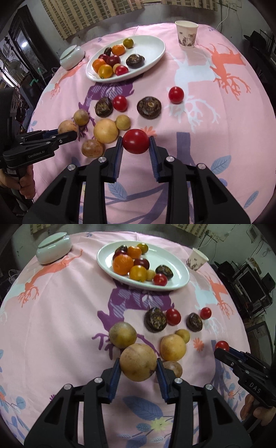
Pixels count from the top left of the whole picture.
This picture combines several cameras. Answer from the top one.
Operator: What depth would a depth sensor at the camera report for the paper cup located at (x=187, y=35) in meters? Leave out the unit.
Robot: 0.22
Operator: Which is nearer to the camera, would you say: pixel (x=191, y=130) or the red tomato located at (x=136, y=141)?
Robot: red tomato located at (x=136, y=141)
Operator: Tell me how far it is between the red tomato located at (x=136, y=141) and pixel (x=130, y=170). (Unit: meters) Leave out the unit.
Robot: 0.09
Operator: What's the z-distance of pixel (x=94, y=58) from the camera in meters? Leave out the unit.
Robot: 0.33
